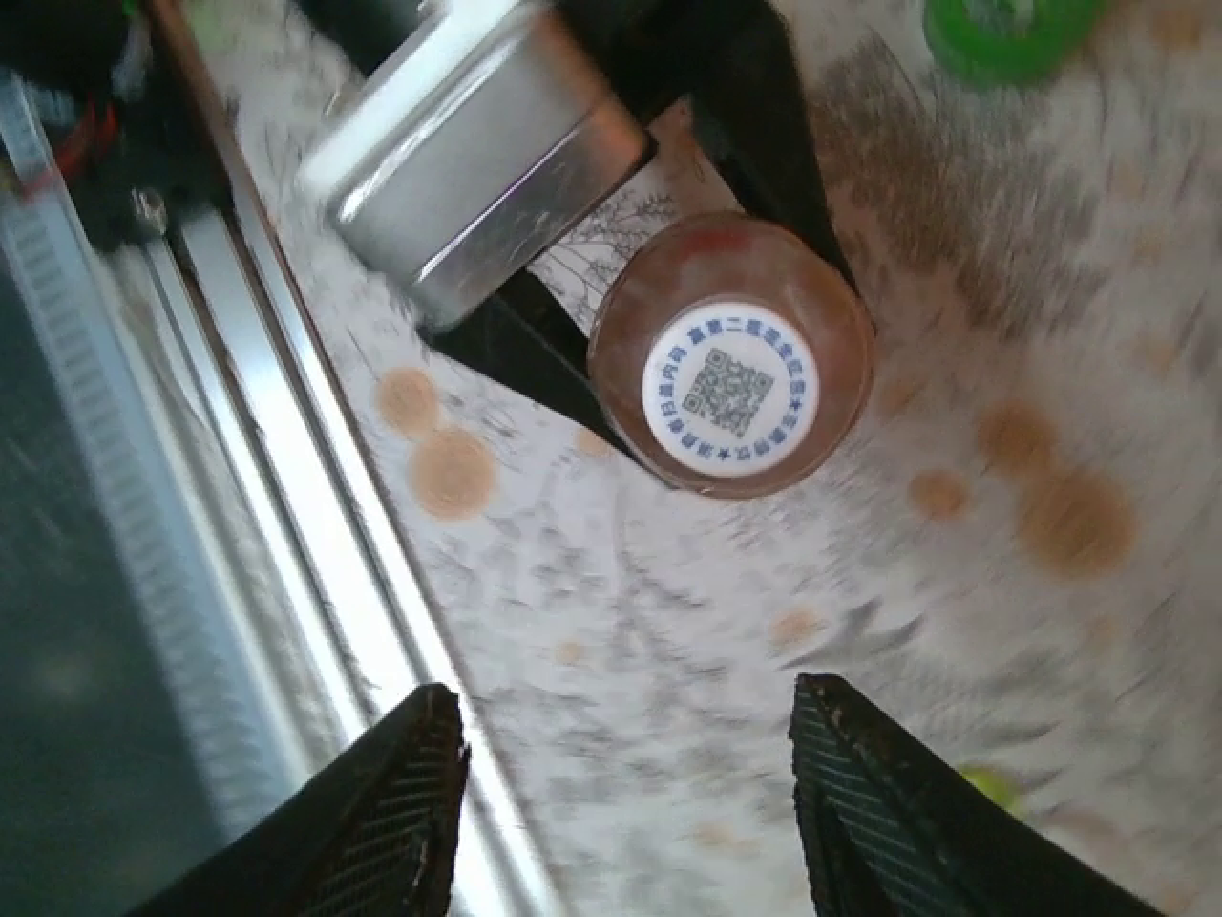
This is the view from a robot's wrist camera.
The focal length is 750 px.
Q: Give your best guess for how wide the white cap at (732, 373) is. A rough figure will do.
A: Approx. 3 centimetres
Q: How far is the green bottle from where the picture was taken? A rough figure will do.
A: Approx. 29 centimetres
